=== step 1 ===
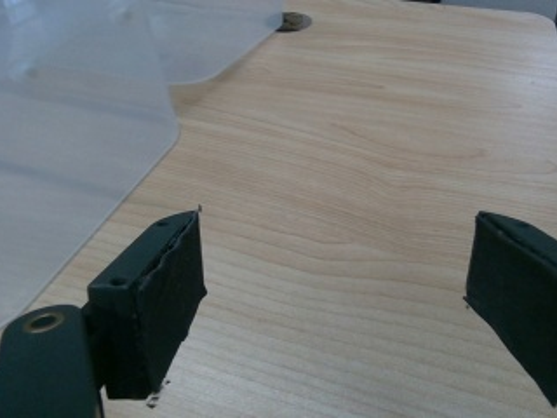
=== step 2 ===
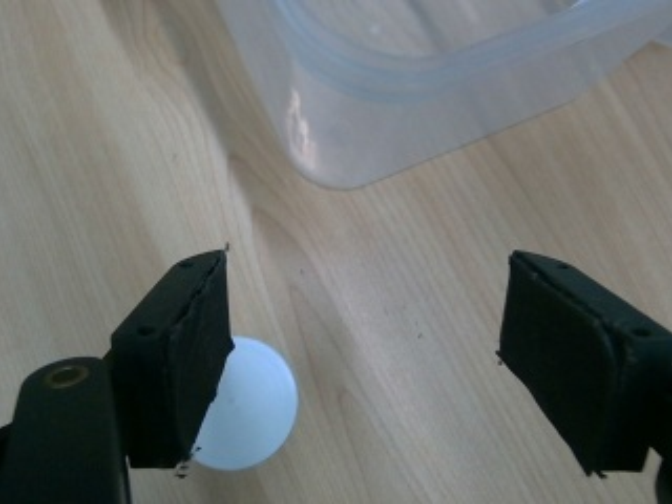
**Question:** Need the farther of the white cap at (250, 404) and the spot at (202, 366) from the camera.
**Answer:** My answer is the white cap at (250, 404).

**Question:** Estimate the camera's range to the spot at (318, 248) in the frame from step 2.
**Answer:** Close to 21.0 centimetres.

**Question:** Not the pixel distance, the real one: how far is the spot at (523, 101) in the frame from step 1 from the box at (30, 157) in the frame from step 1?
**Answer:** Straight line: 30.4 centimetres.

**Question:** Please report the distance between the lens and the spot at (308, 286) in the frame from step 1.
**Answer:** About 17.5 centimetres from the camera.

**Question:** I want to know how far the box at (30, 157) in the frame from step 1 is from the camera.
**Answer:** It's roughly 16.7 centimetres from the lens.

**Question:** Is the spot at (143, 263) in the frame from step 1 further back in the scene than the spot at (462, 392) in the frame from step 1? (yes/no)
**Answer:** no

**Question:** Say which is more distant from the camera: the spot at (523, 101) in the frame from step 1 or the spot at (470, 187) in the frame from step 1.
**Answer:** The spot at (523, 101) in the frame from step 1 is deeper.

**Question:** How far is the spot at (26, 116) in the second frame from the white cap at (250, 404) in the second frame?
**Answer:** Approximately 17.2 centimetres.

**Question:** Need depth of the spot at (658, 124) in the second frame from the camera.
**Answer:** Maybe 25.0 centimetres.

